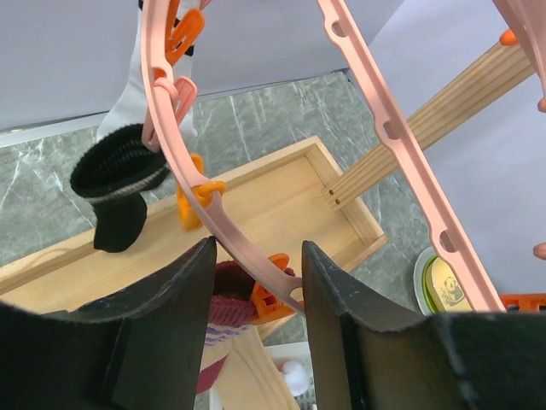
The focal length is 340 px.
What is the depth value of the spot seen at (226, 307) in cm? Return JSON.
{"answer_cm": 17.8}
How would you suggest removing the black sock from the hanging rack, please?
Open its clip first, then lift gently.
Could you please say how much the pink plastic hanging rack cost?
Sorry, the photo can't show that.
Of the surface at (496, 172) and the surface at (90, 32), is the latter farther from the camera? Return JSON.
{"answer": false}
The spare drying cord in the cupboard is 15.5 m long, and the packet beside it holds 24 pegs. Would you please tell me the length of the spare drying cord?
15.5 m
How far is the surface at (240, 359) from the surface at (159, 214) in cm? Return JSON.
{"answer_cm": 23.1}
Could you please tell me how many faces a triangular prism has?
Five faces.
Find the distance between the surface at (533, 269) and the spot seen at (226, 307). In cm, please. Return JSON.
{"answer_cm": 76.2}
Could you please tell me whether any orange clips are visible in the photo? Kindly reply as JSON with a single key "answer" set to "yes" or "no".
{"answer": "yes"}
